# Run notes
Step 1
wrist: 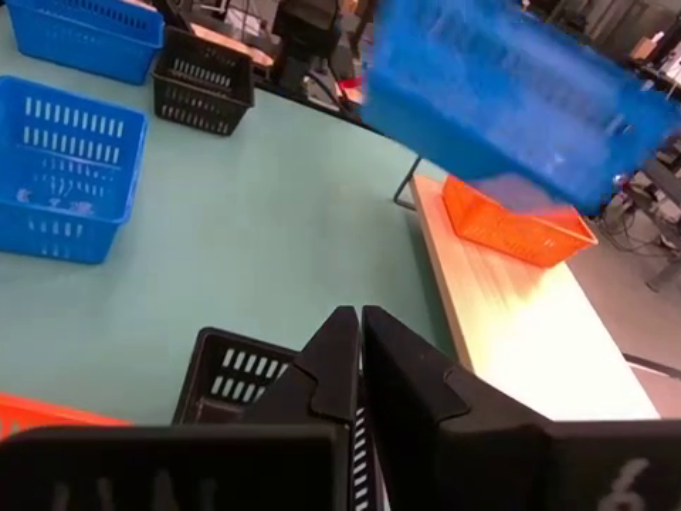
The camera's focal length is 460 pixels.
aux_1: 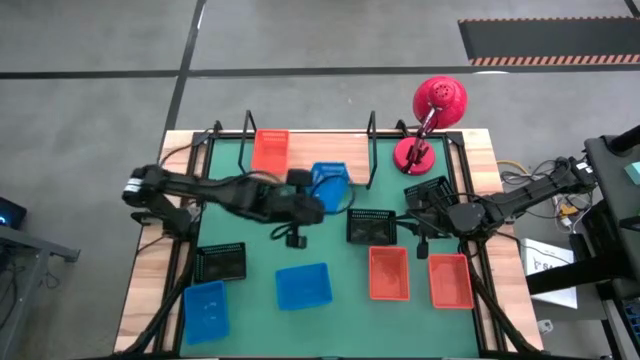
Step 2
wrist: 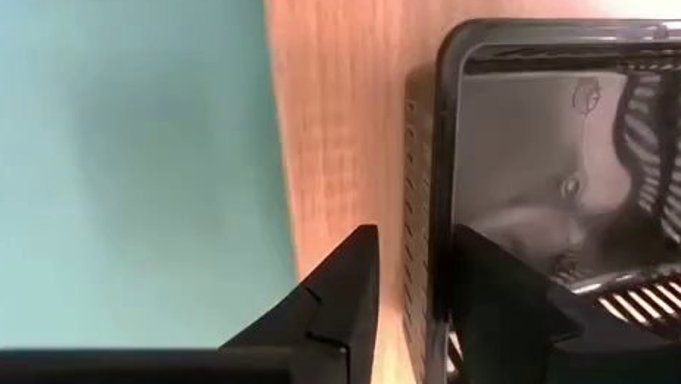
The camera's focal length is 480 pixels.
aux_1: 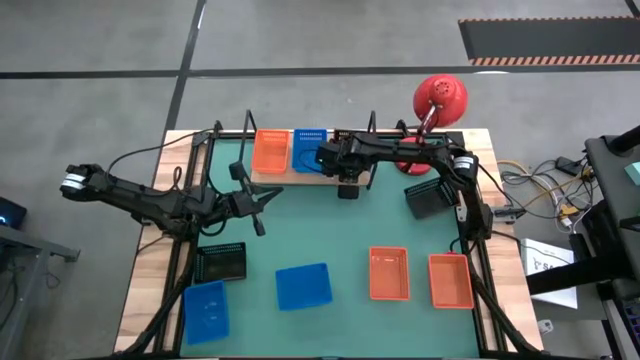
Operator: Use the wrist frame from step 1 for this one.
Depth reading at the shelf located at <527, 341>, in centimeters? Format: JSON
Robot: {"result_cm": 40}
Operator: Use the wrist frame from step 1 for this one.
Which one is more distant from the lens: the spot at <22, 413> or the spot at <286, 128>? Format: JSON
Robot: {"result": "spot at <286, 128>"}
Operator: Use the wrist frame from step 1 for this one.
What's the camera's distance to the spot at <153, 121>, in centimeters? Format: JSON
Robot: {"result_cm": 49}
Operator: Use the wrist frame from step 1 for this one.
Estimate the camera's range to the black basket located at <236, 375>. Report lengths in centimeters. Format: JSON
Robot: {"result_cm": 28}
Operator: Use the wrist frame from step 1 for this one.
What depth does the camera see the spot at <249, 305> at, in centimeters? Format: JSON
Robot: {"result_cm": 36}
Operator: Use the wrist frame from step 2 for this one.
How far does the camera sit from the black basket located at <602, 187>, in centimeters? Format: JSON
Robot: {"result_cm": 17}
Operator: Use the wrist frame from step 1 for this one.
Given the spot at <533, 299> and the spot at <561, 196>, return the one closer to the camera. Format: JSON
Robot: {"result": "spot at <561, 196>"}
